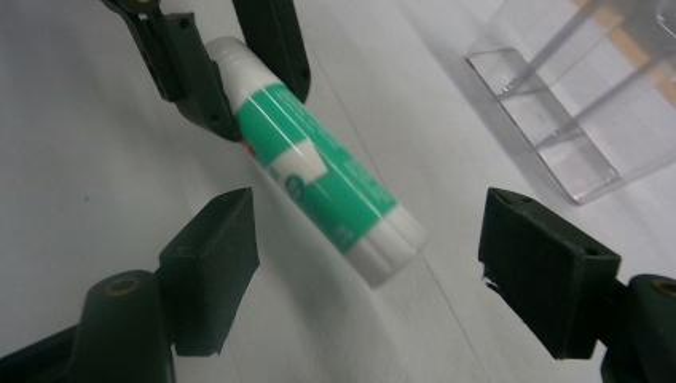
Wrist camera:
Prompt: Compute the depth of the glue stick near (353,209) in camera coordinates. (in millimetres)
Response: 104 mm

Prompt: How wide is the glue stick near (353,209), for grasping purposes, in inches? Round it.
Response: 1 in

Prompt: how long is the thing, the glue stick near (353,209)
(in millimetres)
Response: 86 mm

